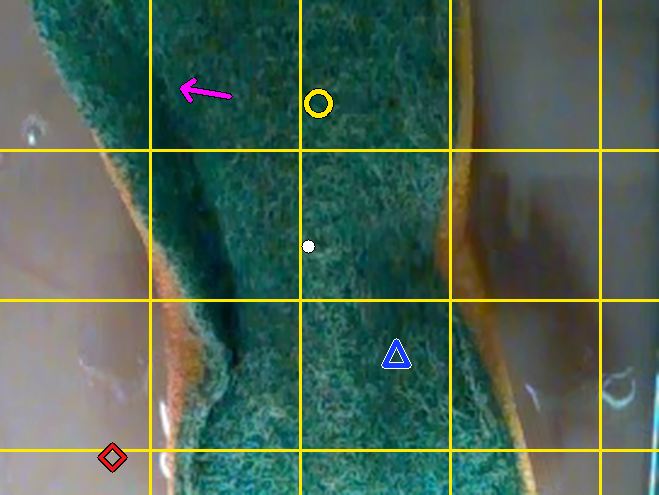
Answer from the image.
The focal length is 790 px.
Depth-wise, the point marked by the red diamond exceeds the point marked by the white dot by 36 mm.
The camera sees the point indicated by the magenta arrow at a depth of 95 mm.
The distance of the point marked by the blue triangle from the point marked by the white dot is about 18 mm.
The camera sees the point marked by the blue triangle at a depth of 101 mm.
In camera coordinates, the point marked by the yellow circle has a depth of 93 mm.
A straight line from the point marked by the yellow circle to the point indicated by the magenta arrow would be 17 mm long.
